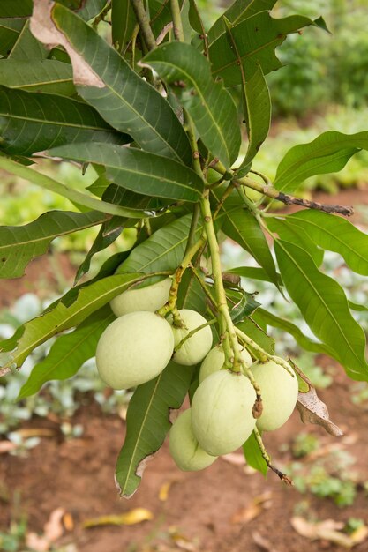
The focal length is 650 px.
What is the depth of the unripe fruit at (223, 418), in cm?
54.3
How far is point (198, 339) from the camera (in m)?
0.621
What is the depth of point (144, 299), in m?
0.637
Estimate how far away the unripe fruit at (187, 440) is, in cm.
63.9
